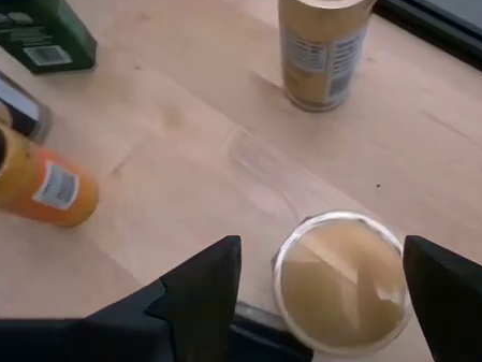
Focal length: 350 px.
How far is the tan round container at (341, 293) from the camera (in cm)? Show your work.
Physical span ≈ 5.6 cm
Edges: (329, 213), (351, 355)
Span in pixels = √((351 − 329)² + (355 − 213)²) = 144 px
Depth = focal length × physical span ÷ span in pixels = 350 × 5.6 ÷ 144 = 13.6 cm
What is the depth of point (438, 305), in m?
0.085
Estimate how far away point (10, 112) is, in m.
0.245
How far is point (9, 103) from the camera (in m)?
0.243
